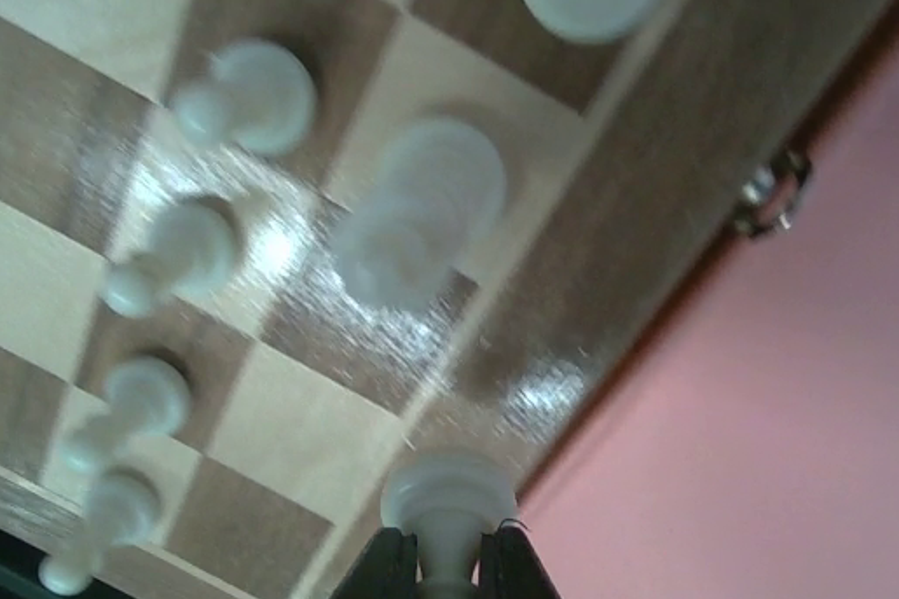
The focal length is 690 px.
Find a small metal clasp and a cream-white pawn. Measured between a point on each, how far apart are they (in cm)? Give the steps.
Small metal clasp: pixel (770, 198), depth ≈ 10.6 cm
Cream-white pawn: pixel (123, 503), depth ≈ 14.0 cm
Difference in the image plane ≈ 13.0 cm
Depth difference = 14.0 − 10.6 = 3.4 cm
Total distance = √(difference in the image plane² + depth difference²) = √(13.0² + 3.4²) = 13.4 cm
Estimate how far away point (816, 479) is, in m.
0.140
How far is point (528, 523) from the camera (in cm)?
15.7
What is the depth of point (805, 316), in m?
0.126
